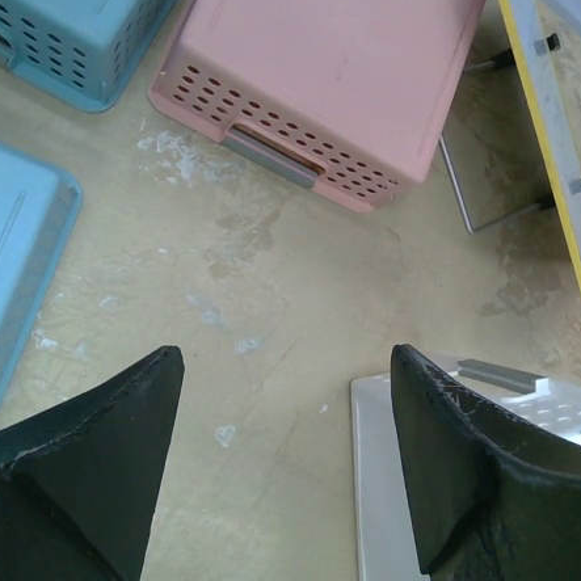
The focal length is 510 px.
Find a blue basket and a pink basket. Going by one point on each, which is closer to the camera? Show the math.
Blue basket: at (66, 20), depth ≈ 27.4 cm
Pink basket: at (316, 62), depth ≈ 33.5 cm
Depths: 27.4 < 33.5
Closer to the camera: blue basket
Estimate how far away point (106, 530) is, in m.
0.090
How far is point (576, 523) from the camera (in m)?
0.052
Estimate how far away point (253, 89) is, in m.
0.319
